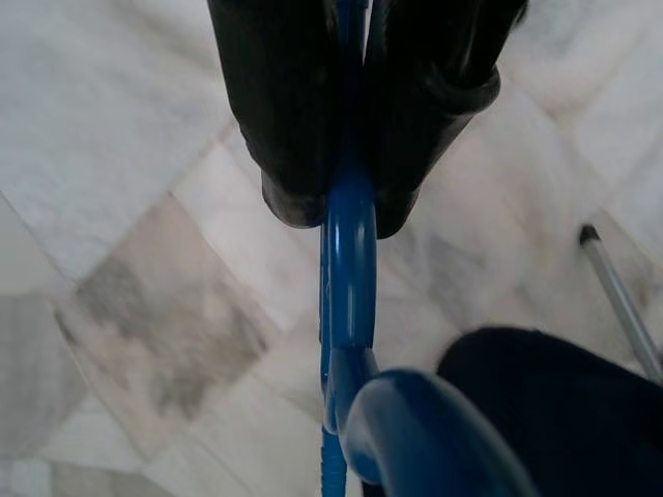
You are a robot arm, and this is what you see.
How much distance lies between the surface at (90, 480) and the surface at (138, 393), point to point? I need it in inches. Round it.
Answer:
9 in
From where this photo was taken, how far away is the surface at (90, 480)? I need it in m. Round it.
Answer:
0.79 m
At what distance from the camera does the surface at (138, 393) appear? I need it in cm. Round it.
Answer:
74 cm
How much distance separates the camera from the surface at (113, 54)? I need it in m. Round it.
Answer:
0.60 m
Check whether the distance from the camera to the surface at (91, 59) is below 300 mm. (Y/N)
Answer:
N
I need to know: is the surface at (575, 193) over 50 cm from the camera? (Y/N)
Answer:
Y
